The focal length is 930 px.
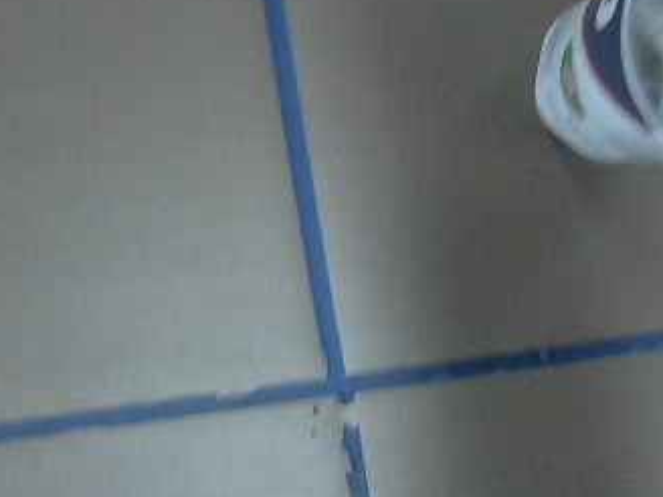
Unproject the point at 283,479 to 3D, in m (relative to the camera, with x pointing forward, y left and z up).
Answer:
(0.482, 0.024, -0.120)

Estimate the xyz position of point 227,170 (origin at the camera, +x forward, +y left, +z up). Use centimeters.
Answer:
(46.3, 5.0, 3.8)

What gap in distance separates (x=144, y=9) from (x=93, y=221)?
0.10m

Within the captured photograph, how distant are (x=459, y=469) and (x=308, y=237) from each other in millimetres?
142

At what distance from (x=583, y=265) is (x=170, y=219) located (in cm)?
20.4

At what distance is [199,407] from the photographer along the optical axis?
18.90 inches

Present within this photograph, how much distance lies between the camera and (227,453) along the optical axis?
482 mm

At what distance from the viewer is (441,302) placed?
46.3 cm

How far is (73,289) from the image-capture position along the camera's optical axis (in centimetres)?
47.7

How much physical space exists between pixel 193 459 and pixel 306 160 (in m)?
0.16

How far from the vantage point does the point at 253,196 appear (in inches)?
18.25

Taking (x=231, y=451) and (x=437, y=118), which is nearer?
(x=437, y=118)

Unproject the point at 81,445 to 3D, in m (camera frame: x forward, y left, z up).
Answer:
(0.487, 0.127, -0.101)

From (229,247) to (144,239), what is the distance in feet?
0.14

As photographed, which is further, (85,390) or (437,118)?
(85,390)

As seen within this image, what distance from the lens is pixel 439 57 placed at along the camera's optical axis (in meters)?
0.45

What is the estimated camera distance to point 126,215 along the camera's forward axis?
470mm

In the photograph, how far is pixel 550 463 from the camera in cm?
46.9

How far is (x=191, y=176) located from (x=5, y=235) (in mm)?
96

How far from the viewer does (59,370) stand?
0.48 metres

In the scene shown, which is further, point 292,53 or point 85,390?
point 85,390
